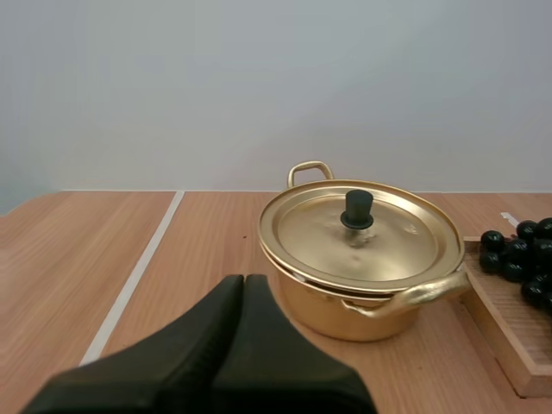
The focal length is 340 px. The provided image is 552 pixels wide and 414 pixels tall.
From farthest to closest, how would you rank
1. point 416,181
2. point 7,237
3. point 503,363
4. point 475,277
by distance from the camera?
point 416,181 > point 7,237 > point 475,277 > point 503,363

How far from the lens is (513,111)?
1.438 ft

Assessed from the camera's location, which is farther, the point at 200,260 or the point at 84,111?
the point at 84,111

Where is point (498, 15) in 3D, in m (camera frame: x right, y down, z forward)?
(0.249, -0.217, 0.382)

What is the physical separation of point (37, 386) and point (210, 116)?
334mm

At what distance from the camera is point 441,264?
24.2 cm

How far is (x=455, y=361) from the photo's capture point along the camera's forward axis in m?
0.26

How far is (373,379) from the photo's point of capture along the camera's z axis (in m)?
0.24

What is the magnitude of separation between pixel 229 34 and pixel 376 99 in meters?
0.20

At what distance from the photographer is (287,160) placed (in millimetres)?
479

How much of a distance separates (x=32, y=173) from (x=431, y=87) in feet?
1.89

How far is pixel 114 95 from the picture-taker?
17.03 inches

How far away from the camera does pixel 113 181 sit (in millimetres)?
499

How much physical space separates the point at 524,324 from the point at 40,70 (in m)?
0.59

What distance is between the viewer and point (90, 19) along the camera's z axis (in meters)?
0.39

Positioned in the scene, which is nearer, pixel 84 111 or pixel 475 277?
pixel 475 277

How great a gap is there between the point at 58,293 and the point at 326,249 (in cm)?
26.5

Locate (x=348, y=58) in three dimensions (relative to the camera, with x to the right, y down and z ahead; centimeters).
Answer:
(8.1, -17.9, 40.7)

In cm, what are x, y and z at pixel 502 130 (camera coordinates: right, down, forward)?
(30.0, -10.1, 45.2)

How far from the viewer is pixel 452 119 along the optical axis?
0.44 meters

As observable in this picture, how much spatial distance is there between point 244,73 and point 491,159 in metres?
0.36

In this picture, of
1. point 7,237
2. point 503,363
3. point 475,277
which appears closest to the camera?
point 503,363

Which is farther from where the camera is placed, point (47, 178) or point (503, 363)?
point (47, 178)
